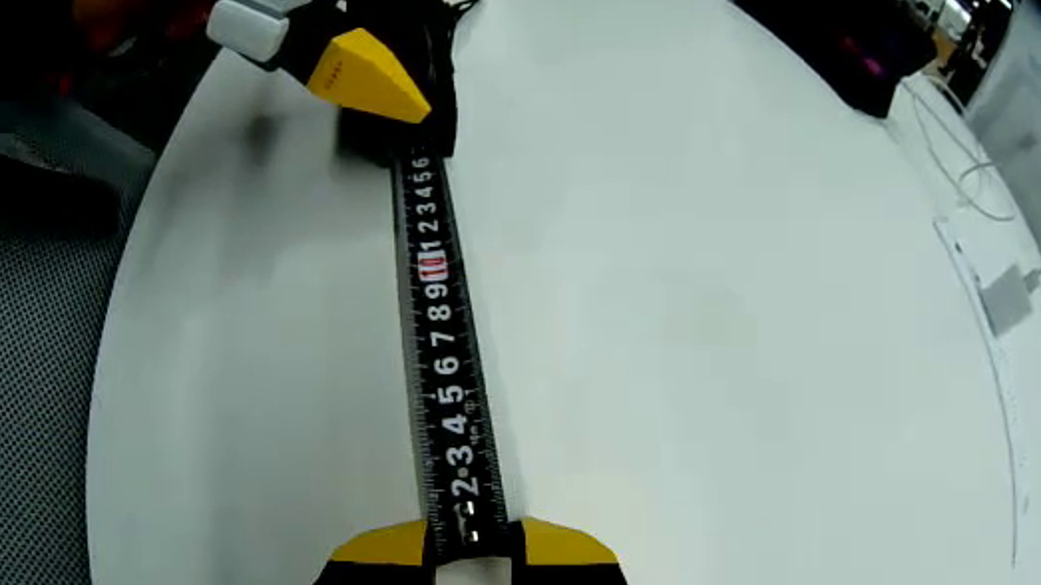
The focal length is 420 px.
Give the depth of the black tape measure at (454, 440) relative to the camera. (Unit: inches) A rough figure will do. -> 5 in
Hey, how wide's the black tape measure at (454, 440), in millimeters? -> 22 mm
